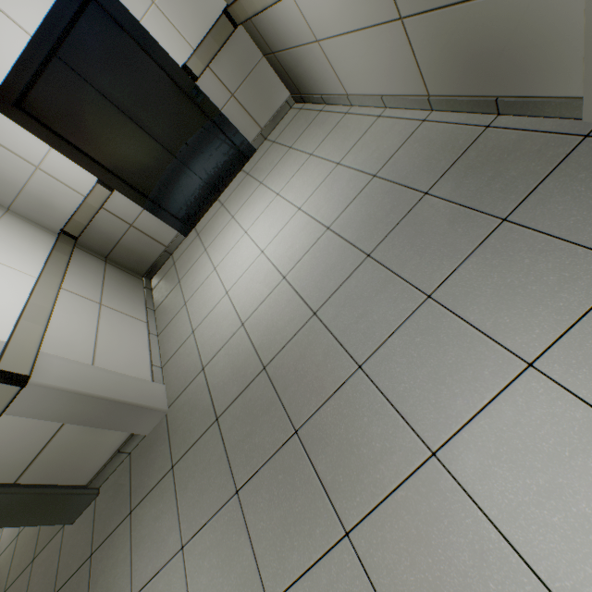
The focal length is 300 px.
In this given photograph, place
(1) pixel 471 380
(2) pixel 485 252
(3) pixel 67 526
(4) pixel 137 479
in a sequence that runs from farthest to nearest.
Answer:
(3) pixel 67 526 > (4) pixel 137 479 > (2) pixel 485 252 > (1) pixel 471 380

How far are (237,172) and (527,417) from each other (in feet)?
12.8

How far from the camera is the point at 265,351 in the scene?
206cm

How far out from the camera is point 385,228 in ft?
6.15

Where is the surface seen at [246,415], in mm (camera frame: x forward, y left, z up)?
(1893, 316, -766)

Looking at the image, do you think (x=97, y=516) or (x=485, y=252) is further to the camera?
(x=97, y=516)

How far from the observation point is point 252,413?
6.12ft

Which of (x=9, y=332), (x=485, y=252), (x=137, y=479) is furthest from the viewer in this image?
(x=137, y=479)

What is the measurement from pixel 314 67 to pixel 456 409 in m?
3.10

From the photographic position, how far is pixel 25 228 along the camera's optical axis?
309 cm

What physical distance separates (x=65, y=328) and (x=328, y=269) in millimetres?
2181

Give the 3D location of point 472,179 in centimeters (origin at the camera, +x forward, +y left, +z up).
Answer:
(164, -97, 64)

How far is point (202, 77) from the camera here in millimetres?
3275

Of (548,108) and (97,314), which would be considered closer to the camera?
(548,108)

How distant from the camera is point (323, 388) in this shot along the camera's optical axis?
5.35ft

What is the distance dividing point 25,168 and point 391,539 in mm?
4316

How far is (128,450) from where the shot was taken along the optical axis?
2.50 m

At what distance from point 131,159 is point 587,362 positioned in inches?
167

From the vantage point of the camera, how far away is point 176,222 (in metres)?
3.92

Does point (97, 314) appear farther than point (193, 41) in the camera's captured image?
No

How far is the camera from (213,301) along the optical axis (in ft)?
9.26

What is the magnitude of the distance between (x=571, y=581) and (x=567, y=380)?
57cm

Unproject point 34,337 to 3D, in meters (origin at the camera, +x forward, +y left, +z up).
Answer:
(2.08, 1.84, -0.29)
